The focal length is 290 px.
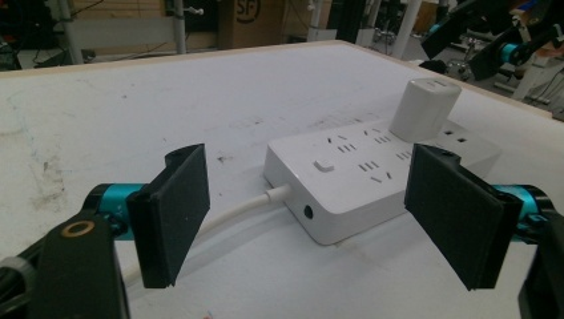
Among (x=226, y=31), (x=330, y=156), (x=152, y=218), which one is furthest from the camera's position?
(x=226, y=31)

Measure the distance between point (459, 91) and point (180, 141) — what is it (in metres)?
0.246

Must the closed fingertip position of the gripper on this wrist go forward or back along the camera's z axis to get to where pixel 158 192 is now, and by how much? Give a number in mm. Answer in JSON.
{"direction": "back", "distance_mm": 43}

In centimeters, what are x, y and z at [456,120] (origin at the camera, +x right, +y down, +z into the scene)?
(24.0, -5.4, 39.4)

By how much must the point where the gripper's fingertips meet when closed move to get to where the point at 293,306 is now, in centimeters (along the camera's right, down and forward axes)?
(-0.4, 7.0, 3.9)

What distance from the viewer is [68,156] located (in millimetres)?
224

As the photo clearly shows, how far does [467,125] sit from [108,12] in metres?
2.230

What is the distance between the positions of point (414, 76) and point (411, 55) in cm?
269.9

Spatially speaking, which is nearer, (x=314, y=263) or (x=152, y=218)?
(x=152, y=218)

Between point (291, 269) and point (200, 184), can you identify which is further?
point (291, 269)

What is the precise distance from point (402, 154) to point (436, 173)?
0.513ft

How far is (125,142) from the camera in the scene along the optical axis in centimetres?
24.8

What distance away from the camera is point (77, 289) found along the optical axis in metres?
0.046

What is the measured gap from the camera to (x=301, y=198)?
0.629 feet

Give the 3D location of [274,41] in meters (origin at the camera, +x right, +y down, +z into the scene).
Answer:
(-0.072, -1.114, 2.725)

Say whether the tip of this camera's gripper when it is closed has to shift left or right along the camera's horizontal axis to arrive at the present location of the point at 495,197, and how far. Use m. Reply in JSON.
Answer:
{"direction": "right", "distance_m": 0.042}

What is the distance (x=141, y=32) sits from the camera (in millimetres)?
1640

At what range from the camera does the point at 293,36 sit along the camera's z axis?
2.888 m

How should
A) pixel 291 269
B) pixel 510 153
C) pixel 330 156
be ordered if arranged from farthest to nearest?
pixel 510 153 > pixel 330 156 > pixel 291 269

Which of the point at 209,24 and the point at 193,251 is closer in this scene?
the point at 193,251

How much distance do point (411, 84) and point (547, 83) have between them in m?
3.235

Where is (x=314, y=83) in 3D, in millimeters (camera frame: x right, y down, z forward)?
(48, -114, 431)

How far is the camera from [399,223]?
0.701 ft

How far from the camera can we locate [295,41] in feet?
9.630

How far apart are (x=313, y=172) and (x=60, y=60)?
7.434 ft

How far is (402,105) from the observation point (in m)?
0.252

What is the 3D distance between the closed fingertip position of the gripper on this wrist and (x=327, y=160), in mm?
100
